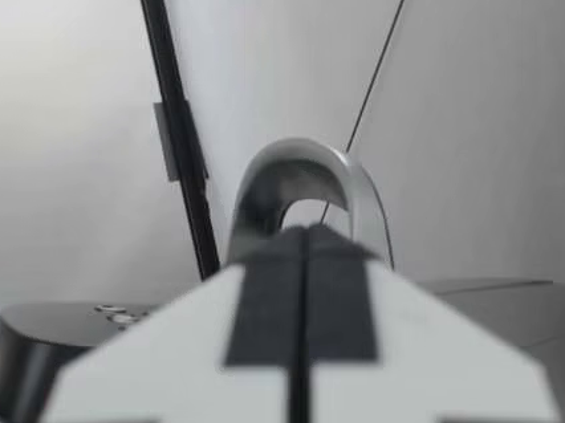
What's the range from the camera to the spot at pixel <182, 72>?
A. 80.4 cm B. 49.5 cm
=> A.
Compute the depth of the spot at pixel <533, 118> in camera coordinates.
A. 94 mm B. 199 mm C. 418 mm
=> C.
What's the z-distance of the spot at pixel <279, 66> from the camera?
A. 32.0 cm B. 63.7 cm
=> B.
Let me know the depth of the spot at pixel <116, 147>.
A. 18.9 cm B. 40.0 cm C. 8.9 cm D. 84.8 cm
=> D.
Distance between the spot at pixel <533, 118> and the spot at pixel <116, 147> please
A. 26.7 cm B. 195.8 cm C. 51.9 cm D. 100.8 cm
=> C.
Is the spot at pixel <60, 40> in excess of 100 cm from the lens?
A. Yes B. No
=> B.
